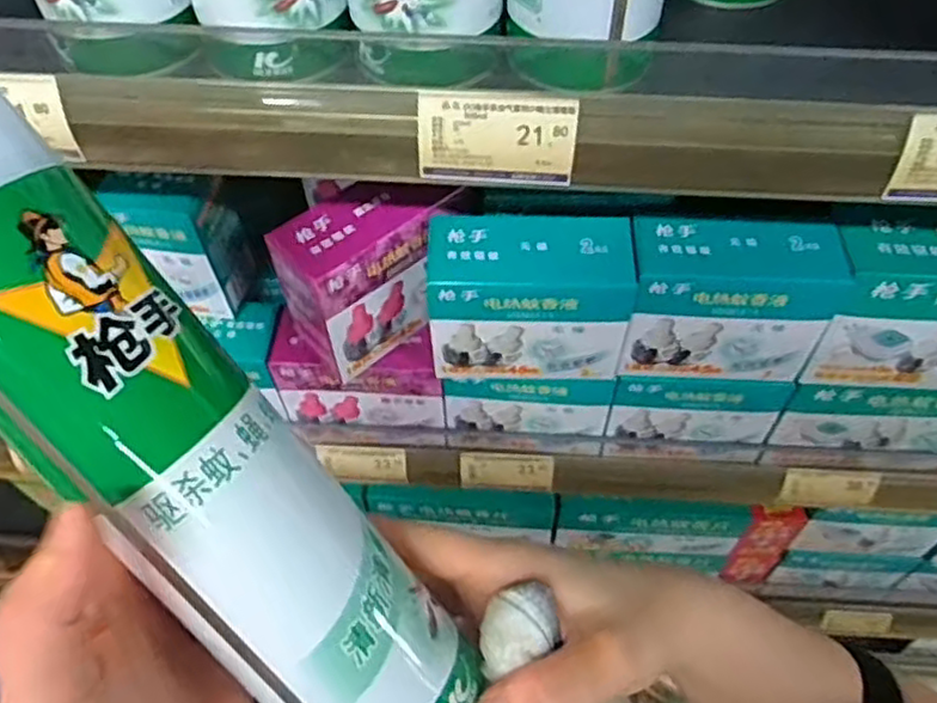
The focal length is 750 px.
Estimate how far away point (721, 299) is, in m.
0.42
